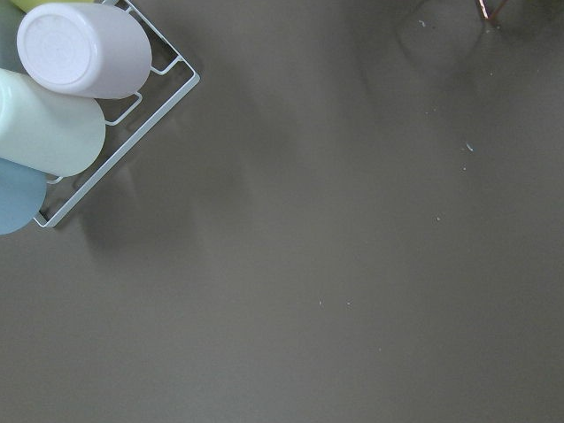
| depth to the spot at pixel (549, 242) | 367 mm |
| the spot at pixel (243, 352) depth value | 403 mm |
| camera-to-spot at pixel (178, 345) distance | 412 mm |
